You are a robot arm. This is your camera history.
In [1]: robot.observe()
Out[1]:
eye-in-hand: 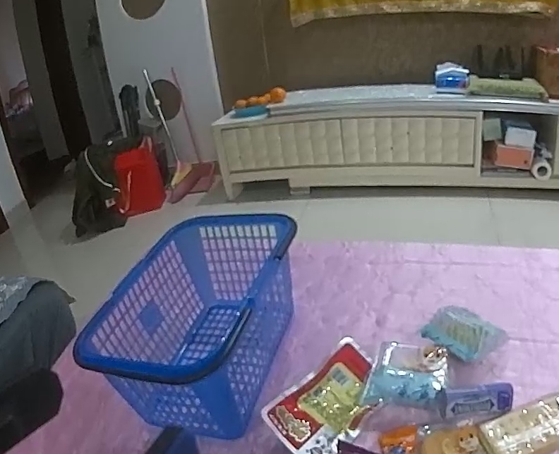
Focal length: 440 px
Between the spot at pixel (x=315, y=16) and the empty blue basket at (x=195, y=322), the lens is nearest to the empty blue basket at (x=195, y=322).
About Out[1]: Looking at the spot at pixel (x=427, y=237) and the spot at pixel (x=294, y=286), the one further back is the spot at pixel (x=427, y=237).
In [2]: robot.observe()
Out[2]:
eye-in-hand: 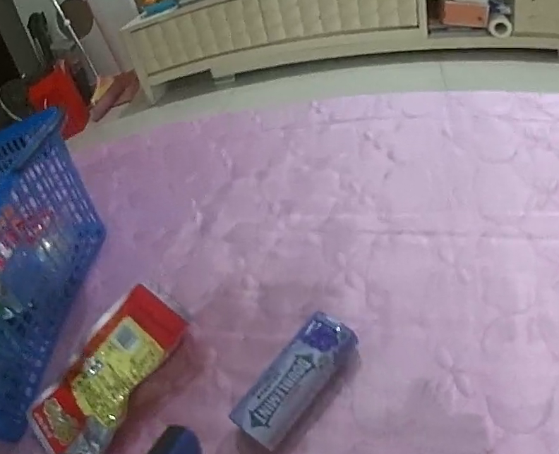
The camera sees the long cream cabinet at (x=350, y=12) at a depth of 1.33 m.
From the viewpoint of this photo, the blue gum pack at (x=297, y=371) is 0.21 m away.
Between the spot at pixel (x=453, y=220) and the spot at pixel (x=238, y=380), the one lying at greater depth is the spot at pixel (x=453, y=220).
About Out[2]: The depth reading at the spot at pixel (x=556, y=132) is 0.31 m.
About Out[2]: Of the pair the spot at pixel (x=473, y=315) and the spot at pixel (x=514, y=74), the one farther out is the spot at pixel (x=514, y=74).
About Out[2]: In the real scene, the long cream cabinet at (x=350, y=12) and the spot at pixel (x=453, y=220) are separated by 1.29 m, point to point.
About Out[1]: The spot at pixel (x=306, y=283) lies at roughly 0.59 m from the camera.
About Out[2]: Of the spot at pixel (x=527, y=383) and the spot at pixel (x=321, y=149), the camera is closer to the spot at pixel (x=527, y=383).
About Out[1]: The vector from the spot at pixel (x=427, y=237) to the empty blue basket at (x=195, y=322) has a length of 1.04 m.
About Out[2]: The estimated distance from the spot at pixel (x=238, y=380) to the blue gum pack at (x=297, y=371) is 0.04 m.
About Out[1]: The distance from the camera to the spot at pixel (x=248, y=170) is 1.88 m.
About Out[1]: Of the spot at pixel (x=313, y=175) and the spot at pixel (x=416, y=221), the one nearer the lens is the spot at pixel (x=416, y=221).
